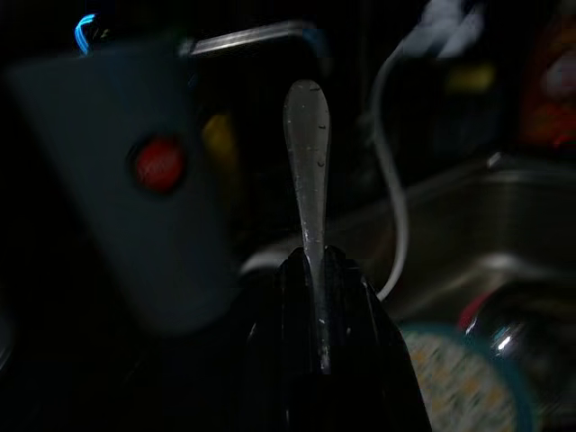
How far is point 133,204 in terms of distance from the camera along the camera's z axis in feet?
0.923

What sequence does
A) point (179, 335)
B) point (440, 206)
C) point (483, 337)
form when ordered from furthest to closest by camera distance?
point (440, 206)
point (483, 337)
point (179, 335)

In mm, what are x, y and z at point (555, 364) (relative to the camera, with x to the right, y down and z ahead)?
(323, 175, 427)

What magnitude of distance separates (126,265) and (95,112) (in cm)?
13.1

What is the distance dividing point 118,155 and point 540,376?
1.706 feet

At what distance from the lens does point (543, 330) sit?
44.7 centimetres

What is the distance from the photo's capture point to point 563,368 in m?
0.421

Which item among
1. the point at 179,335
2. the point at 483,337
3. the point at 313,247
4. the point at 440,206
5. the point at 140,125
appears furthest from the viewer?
the point at 440,206

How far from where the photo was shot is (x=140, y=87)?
0.830 feet

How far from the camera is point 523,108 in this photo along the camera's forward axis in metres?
0.664

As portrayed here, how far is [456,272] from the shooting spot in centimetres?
66.6

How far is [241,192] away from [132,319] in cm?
21.2

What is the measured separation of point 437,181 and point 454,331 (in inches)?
10.11

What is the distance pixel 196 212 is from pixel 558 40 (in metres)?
0.668

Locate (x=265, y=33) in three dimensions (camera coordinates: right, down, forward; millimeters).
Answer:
(-16, -148, 290)

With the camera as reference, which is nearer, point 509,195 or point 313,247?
point 313,247

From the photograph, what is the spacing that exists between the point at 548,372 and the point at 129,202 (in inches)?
19.77

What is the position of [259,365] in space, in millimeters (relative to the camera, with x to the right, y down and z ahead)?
(-5, 27, 67)

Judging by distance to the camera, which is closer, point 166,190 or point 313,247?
point 313,247

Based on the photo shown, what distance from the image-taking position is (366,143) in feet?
1.899

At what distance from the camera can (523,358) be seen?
0.452 metres

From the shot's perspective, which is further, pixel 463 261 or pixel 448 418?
pixel 463 261

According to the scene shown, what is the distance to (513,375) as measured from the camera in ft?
1.413
